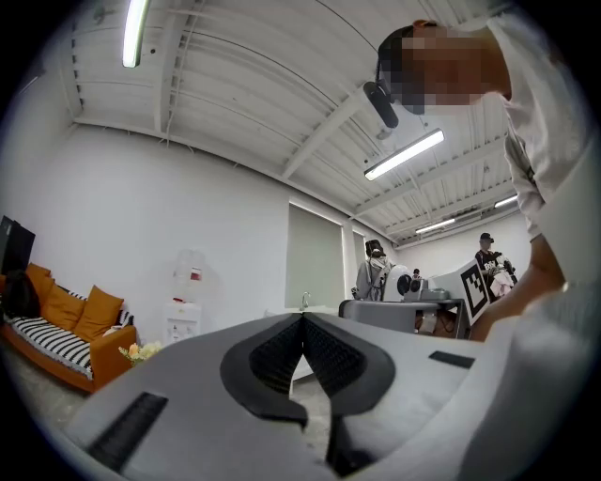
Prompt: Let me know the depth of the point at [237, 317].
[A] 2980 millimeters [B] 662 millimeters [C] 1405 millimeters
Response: C

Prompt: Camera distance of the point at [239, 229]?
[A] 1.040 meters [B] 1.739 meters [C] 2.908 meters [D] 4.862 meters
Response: B

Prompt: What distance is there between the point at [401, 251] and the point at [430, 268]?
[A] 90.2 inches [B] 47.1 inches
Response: B

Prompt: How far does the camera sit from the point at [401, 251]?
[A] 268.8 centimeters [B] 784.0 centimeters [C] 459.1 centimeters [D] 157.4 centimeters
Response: C

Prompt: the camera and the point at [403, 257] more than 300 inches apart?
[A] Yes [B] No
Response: B

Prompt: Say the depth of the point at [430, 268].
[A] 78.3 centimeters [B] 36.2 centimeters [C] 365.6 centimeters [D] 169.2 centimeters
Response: C

